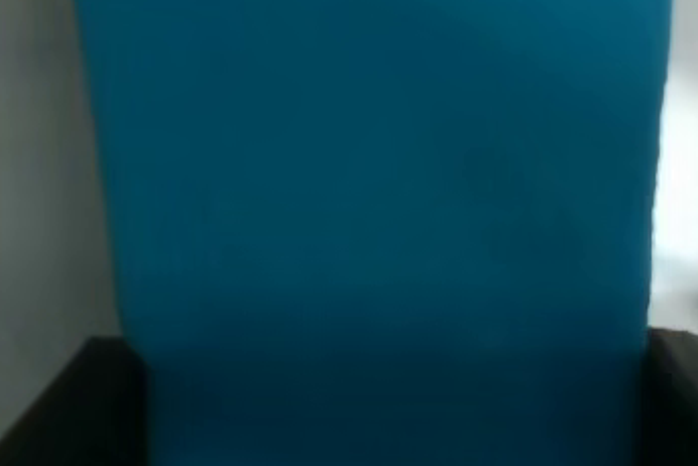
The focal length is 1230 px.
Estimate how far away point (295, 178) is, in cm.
10.4
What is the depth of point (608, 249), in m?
0.11
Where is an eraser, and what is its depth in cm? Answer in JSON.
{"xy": [366, 128], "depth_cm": 10.2}
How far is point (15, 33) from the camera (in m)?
0.13
